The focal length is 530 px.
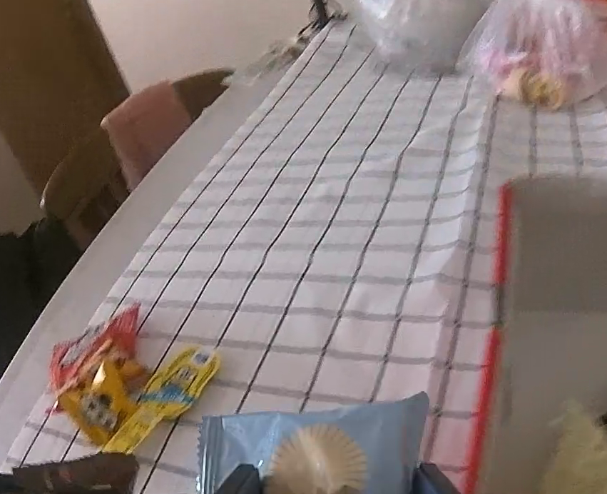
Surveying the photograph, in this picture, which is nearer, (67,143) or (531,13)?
(531,13)

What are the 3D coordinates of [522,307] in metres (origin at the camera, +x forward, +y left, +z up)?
(0.353, -0.155, -0.039)

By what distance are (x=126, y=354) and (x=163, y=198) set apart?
290mm

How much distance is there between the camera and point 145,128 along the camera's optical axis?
3.095 feet

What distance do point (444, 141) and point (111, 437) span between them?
17.20 inches

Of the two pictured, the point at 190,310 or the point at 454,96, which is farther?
the point at 454,96

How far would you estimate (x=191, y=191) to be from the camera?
0.64 meters

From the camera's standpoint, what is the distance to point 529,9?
0.53 meters

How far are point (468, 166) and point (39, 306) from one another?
690 millimetres

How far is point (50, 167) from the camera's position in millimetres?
2304

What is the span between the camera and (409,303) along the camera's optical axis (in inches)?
15.49

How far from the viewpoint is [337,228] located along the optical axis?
19.43 inches

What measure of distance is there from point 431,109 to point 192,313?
38.7cm

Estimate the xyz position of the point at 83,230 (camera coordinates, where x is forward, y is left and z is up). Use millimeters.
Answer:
(875, 383, 40)

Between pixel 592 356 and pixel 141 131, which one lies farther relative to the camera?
pixel 141 131

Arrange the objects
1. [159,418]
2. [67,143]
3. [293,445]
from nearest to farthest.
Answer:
[293,445] < [159,418] < [67,143]

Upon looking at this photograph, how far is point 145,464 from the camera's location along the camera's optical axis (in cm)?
34.8

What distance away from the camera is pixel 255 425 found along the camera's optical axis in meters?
0.14

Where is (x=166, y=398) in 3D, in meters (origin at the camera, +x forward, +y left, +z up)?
(0.375, 0.103, -0.109)

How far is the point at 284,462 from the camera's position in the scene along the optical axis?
13.0 centimetres

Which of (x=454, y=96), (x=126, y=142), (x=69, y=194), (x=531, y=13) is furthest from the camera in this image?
(x=126, y=142)

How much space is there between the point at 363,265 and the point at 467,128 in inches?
9.01

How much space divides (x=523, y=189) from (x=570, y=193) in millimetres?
29
